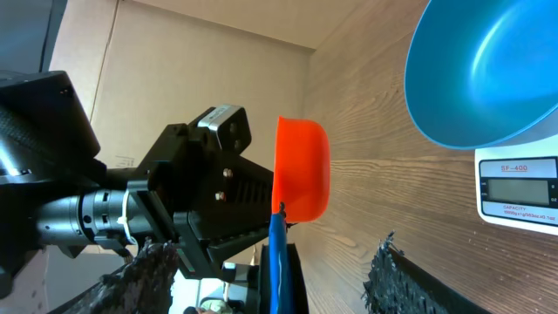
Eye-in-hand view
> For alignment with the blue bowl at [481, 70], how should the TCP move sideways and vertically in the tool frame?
right 20.3 cm, up 3.3 cm
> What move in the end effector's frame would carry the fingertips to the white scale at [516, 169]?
right 21.5 cm, down 4.5 cm, forward 15.5 cm
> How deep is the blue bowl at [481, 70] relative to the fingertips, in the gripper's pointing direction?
21.9 cm
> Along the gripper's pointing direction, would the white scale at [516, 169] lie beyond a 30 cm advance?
no
